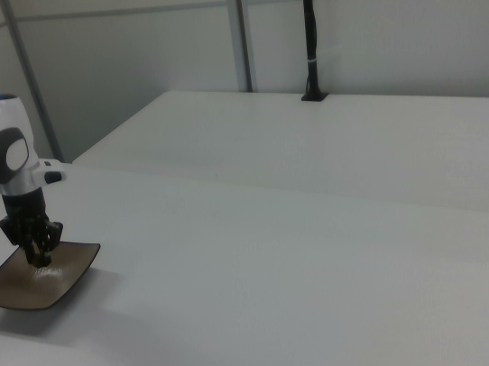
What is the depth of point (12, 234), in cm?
112.2
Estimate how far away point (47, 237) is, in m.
1.121
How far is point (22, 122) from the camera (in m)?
0.978
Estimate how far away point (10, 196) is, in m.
1.047
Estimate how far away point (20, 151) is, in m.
0.943
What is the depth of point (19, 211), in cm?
104.7
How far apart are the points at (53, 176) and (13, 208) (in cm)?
9.9
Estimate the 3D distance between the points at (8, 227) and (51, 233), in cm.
10.4
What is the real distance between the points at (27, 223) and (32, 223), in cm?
1.1
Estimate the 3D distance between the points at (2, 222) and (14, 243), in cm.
5.2
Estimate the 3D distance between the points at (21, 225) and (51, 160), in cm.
14.3
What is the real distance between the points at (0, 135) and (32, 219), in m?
0.222
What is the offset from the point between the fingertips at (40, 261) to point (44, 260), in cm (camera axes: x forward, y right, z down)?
-2.3, 1.6, -0.4
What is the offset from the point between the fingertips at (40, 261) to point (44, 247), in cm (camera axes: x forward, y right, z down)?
-4.0, 2.1, -3.3
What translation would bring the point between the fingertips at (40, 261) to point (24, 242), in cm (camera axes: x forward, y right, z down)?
-3.2, -2.2, -4.2
